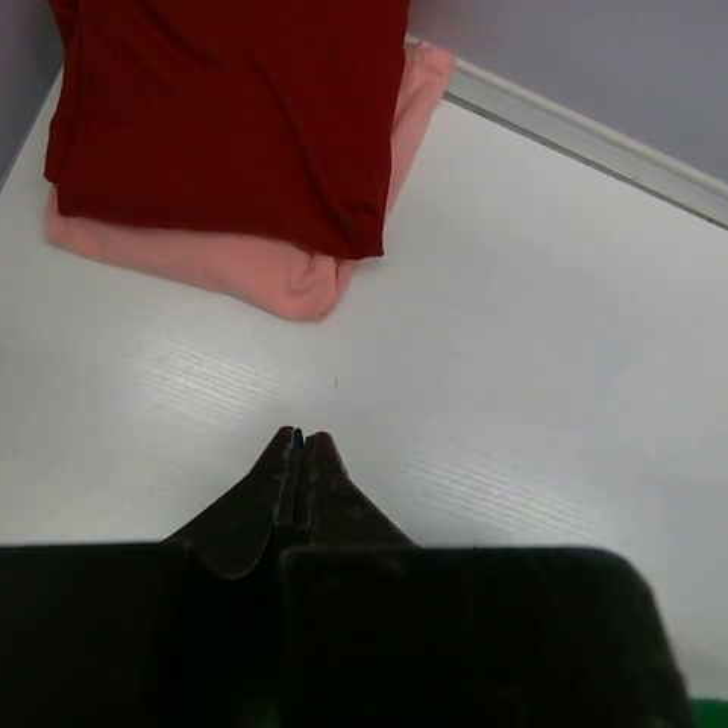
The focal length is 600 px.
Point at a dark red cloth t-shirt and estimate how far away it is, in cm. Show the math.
Pixel: (211, 114)
Edge pixels: (54, 117), (390, 130)
Span in pixels = √((390 − 54)² + (130 − 117)²) = 336 px
True span ≈ 22.6 cm
Distance = focal length × true span / span in pixels = 600 × 22.6 / 336 = 40.4 cm
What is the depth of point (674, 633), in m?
0.452
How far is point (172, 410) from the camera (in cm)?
42.9
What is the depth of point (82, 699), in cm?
3.0
